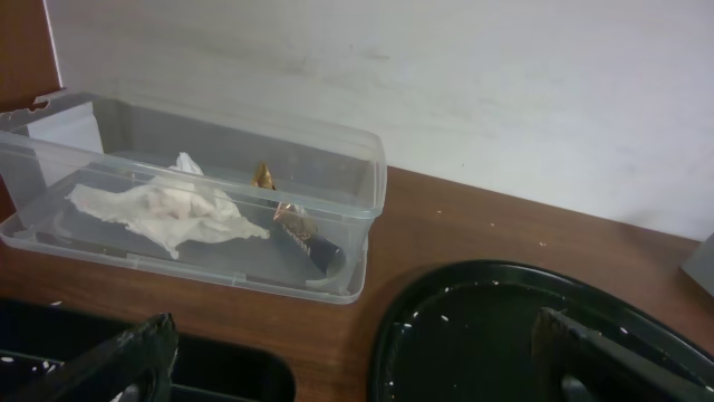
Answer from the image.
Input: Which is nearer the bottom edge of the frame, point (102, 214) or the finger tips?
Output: the finger tips
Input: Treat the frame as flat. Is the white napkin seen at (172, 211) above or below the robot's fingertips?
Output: above
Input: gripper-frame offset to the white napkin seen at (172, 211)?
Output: left 6.3 inches, down 2.9 inches, forward 8.1 inches
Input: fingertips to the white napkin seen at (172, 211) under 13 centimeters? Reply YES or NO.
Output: NO
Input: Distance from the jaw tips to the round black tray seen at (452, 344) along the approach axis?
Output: about 6.3 inches
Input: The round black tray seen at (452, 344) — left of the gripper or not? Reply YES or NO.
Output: NO
